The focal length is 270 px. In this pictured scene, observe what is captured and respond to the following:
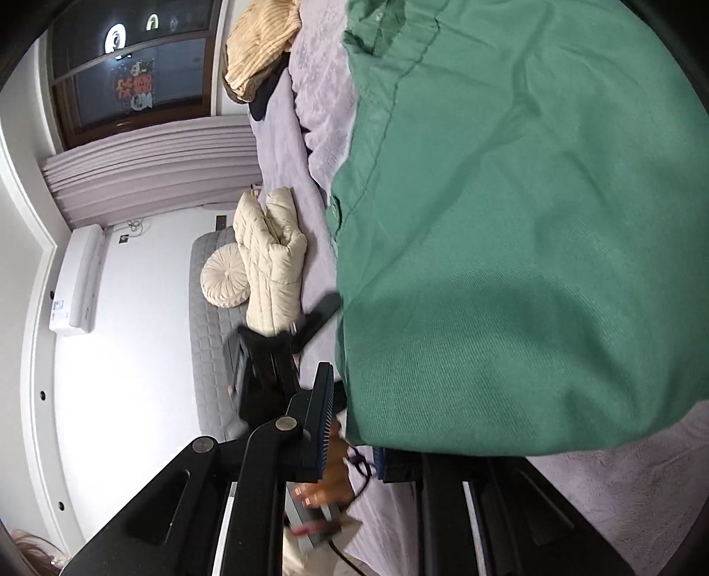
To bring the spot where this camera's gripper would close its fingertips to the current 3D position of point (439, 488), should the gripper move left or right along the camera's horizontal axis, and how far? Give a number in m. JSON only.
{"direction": "right", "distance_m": 0.022}

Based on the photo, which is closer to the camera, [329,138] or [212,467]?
[212,467]

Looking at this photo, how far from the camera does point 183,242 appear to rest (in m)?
1.935

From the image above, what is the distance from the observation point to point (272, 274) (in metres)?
0.469

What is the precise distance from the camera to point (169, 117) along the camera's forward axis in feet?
4.425

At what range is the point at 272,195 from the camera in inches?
20.03

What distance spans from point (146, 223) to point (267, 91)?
1.964 meters

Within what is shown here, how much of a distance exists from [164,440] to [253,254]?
1559 millimetres

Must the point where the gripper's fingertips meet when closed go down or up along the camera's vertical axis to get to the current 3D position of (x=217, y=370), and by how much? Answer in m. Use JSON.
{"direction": "down", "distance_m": 0.341}

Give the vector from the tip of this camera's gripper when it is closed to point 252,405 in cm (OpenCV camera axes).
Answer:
(-7.5, 4.2, 6.2)

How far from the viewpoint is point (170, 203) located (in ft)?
6.276

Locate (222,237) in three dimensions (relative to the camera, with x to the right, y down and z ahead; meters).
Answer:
(-0.935, -0.486, 1.836)

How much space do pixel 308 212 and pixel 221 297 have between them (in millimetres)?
1200

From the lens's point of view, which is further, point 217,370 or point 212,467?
point 217,370

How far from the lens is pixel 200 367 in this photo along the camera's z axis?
4.421 ft

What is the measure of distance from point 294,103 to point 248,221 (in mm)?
350

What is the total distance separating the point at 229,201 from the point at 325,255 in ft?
7.381

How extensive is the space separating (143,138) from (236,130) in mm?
702

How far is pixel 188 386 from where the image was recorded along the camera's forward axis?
1476mm

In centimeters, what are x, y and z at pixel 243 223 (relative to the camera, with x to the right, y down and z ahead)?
(-21.8, -16.5, 52.2)

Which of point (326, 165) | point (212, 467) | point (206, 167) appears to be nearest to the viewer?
point (212, 467)

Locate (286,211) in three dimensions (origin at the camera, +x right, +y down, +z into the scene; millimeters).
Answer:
(-119, -173, 489)

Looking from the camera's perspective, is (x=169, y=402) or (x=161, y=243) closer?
(x=169, y=402)

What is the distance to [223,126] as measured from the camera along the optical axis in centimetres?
143.5

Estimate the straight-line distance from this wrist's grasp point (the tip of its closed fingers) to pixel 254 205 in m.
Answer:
0.490

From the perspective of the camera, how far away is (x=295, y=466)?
2.57 inches

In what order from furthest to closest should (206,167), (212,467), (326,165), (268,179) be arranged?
(206,167)
(268,179)
(326,165)
(212,467)
